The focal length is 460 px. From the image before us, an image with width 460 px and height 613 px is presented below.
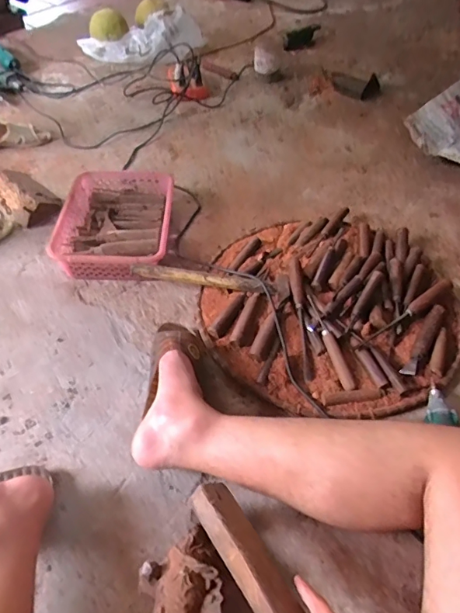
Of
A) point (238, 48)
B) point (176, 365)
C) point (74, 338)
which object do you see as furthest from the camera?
point (238, 48)

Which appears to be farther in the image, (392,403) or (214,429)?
(392,403)

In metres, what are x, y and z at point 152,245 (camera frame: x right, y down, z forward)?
(-0.153, -0.120, 0.917)

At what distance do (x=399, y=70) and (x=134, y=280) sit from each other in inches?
39.14

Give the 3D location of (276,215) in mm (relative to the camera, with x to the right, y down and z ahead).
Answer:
(107, -211, 1071)

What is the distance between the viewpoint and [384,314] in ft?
2.85

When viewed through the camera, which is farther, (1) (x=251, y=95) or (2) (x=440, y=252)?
(1) (x=251, y=95)

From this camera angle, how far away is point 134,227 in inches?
39.25

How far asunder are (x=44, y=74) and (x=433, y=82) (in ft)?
3.63

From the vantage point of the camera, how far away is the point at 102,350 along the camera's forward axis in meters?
0.83

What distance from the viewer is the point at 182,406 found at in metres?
0.66

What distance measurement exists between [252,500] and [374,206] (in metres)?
0.72

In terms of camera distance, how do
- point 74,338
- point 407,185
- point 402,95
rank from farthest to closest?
point 402,95
point 407,185
point 74,338

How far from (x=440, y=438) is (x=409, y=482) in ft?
0.22

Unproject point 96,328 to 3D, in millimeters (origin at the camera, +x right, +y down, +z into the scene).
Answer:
(-248, 41, 864)

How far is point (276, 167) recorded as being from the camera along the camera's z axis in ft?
3.80

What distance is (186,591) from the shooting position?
0.53 m

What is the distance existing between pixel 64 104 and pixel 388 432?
121.3cm

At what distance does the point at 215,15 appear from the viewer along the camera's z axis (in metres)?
1.59

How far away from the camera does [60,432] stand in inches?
28.66

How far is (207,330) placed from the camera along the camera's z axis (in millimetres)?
859

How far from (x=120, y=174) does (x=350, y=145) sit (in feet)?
1.91

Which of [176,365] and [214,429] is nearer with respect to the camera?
[214,429]
